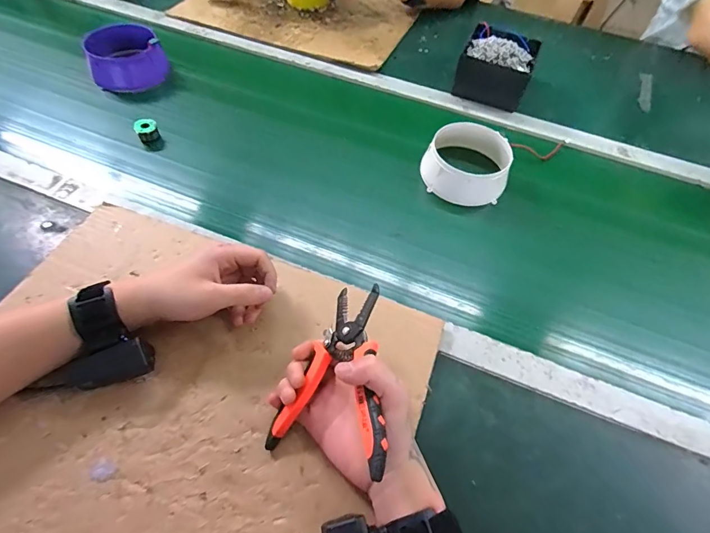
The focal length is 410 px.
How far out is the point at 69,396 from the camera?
0.382 m

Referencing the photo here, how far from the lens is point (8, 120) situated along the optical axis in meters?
0.614

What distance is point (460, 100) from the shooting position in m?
0.715

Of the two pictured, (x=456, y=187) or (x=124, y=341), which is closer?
(x=124, y=341)

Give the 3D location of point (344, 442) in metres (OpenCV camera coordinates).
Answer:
(-0.009, 0.153, 0.355)

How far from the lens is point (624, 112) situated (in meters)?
0.831

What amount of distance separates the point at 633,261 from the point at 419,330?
35.1 centimetres

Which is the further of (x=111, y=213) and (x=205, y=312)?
(x=111, y=213)

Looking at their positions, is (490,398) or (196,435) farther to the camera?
(490,398)

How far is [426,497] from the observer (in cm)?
30.7

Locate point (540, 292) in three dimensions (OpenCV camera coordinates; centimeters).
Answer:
(23.7, 3.3, 52.1)

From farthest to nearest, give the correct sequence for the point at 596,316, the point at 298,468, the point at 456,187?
the point at 456,187
the point at 596,316
the point at 298,468

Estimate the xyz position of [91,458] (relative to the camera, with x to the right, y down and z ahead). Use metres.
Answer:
(-0.231, 0.168, 0.357)

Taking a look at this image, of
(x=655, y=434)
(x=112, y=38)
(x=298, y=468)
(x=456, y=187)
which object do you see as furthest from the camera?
(x=112, y=38)

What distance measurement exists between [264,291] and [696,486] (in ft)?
1.466

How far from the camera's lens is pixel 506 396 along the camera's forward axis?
42.4 centimetres

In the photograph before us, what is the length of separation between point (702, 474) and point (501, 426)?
0.188 m

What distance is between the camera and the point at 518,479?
37.7 cm

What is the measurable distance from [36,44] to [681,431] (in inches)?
43.36

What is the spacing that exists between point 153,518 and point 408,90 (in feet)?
2.312

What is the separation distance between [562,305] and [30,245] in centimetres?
65.1

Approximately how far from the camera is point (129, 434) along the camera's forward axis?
37.1 cm

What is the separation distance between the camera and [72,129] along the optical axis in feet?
2.013
